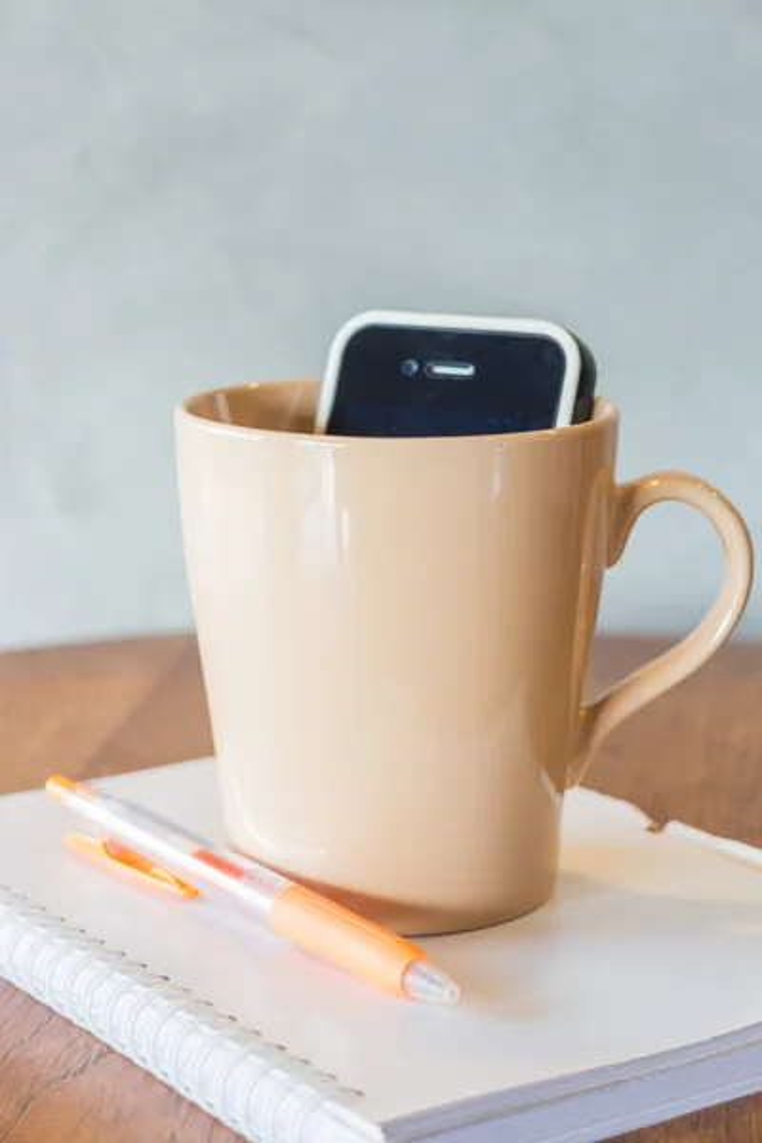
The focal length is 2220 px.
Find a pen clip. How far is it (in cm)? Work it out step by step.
Pixel: (130, 863)
Edges: (67, 835), (197, 896)
Size in pixels = √((197 − 67)² + (896 − 835)²) = 144 px
Real size ≈ 3.2 cm
Depth = focal length × real size / size in pixels = 2220 × 3.2 / 144 = 49.3 cm
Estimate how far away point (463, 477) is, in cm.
43.8
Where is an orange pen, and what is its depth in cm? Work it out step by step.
Pixel: (260, 894)
Edges: (46, 783), (458, 997)
Size in pixels = √((458 − 46)² + (997 − 783)²) = 464 px
Real size ≈ 9.6 cm
Depth = focal length × real size / size in pixels = 2220 × 9.6 / 464 = 45.9 cm
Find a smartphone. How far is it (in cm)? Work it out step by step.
Pixel: (452, 376)
Edges: (324, 378), (595, 374)
Size in pixels = √((595 − 324)² + (378 − 374)²) = 271 px
Real size ≈ 6.1 cm
Depth = focal length × real size / size in pixels = 2220 × 6.1 / 271 = 50.0 cm
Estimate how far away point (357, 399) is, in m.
0.51
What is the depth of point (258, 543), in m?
0.45
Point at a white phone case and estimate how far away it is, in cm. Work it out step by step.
Pixel: (450, 324)
Edges: (328, 351), (578, 349)
Size in pixels = √((578 − 328)² + (351 − 349)²) = 250 px
Real size ≈ 5.7 cm
Depth = focal length × real size / size in pixels = 2220 × 5.7 / 250 = 50.6 cm
